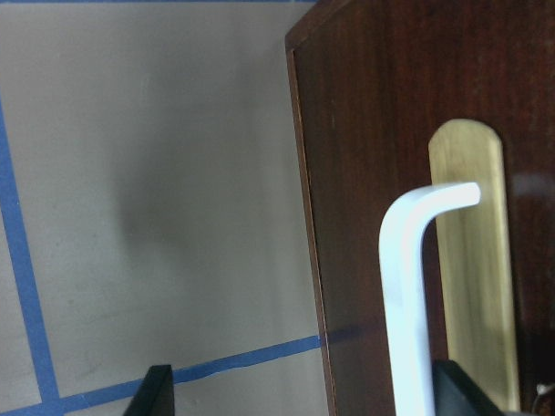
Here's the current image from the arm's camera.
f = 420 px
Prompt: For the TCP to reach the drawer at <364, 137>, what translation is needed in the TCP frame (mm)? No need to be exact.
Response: right by 35, up by 92 and forward by 55

